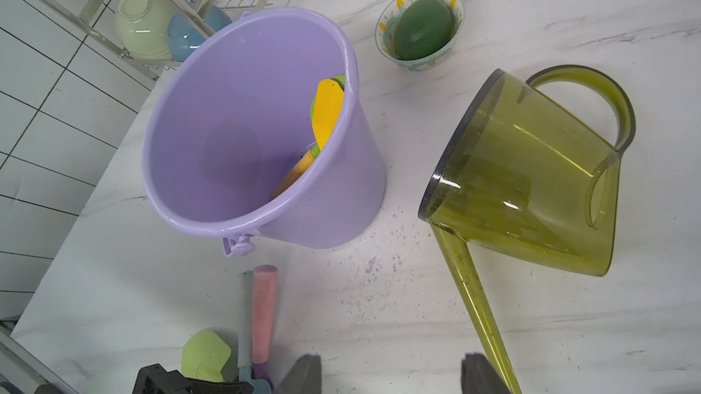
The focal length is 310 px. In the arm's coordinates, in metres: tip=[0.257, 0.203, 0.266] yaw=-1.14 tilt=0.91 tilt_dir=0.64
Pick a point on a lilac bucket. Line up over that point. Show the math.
Lilac bucket: at (335, 214)
Spot straight below the gripper: (453, 352)
Gap right in the picture ~ -0.096 m
Gap up in the picture ~ 0.111 m
Picture right, in the arm's axes = (cos(yaw), sin(yaw)) = (cos(-1.14), sin(-1.14)) = (0.418, -0.909)
Picture up, in the arm's axes = (-sin(yaw), cos(yaw)) = (0.909, 0.418)
Move = gap right * picture right + gap up * picture up = -0.096 * (0.418, -0.909) + 0.111 * (0.909, 0.418) = (0.061, 0.134) m
New position = tip + move = (0.257, 0.203) + (0.061, 0.134) = (0.318, 0.337) m
Length of the move = sqrt(0.061**2 + 0.134**2) = 0.147 m
Already lined up (within 0.02 m)? 0.147 >= 0.02, so no
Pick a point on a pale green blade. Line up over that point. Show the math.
Pale green blade: at (205, 355)
Spot straight below the gripper: (453, 352)
Gap right in the picture ~ -0.292 m
Gap up in the picture ~ -0.008 m
Picture right, in the arm's axes = (cos(yaw), sin(yaw)) = (cos(-1.14), sin(-1.14)) = (0.418, -0.909)
Picture up, in the arm's axes = (-sin(yaw), cos(yaw)) = (0.909, 0.418)
Move = gap right * picture right + gap up * picture up = -0.292 * (0.418, -0.909) + (-0.008) * (0.909, 0.418) = (-0.129, 0.262) m
New position = tip + move = (0.257, 0.203) + (-0.129, 0.262) = (0.128, 0.465) m
Length of the move = sqrt((-0.129)**2 + 0.262**2) = 0.292 m
Already lined up (within 0.02 m)? 0.292 >= 0.02, so no
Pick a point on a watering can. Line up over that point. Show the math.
Watering can: at (525, 172)
Spot straight below the gripper: (453, 352)
Gap right in the picture ~ 0.078 m
Gap up in the picture ~ 0.134 m
Picture right, in the arm's axes = (cos(yaw), sin(yaw)) = (cos(-1.14), sin(-1.14)) = (0.418, -0.909)
Picture up, in the arm's axes = (-sin(yaw), cos(yaw)) = (0.909, 0.418)
Move = gap right * picture right + gap up * picture up = 0.078 * (0.418, -0.909) + 0.134 * (0.909, 0.418) = (0.154, -0.015) m
New position = tip + move = (0.257, 0.203) + (0.154, -0.015) = (0.411, 0.188) m
Length of the move = sqrt(0.154**2 + (-0.015)**2) = 0.155 m
Already lined up (within 0.02 m)? 0.155 >= 0.02, so no
